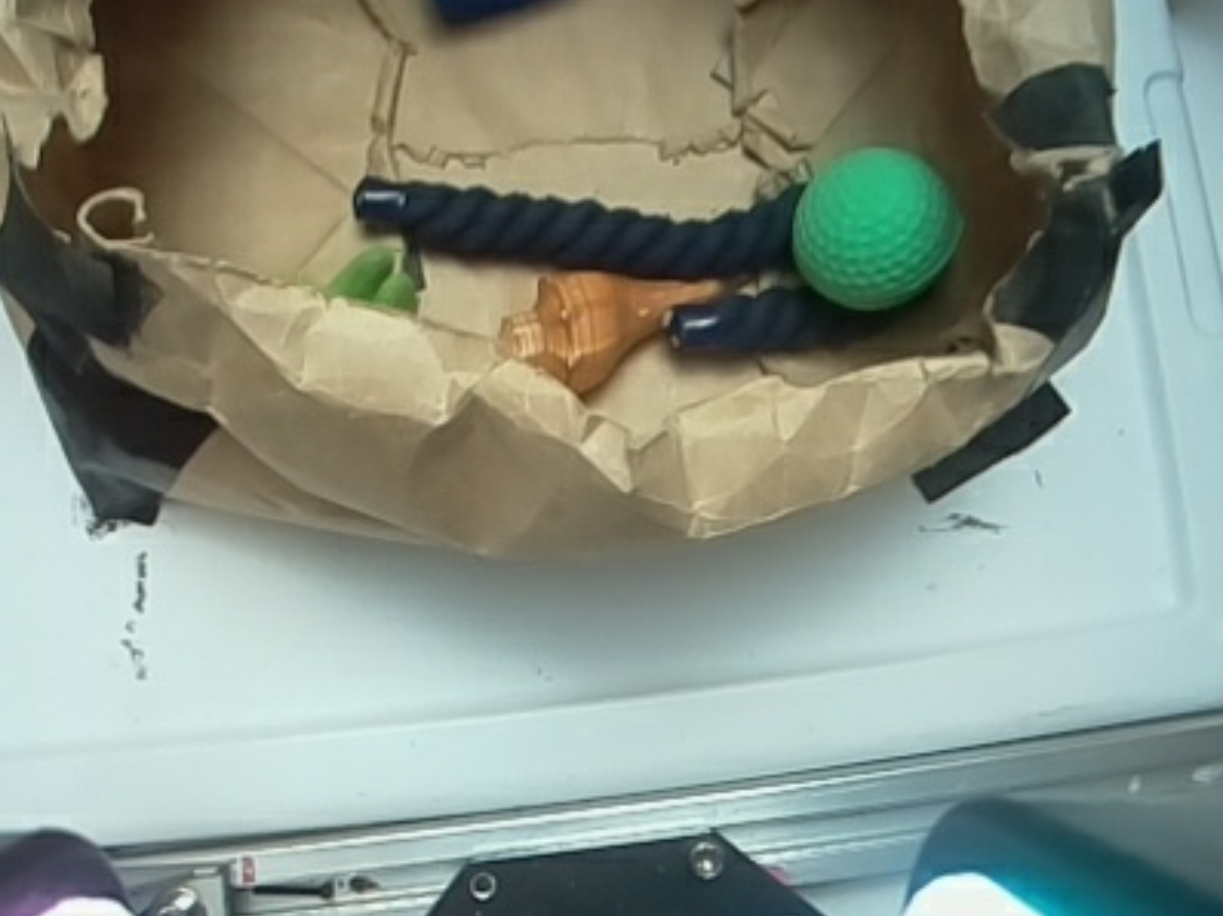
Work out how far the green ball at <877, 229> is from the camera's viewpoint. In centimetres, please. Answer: approximately 24.3 cm
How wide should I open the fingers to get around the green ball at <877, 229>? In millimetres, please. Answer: approximately 39 mm
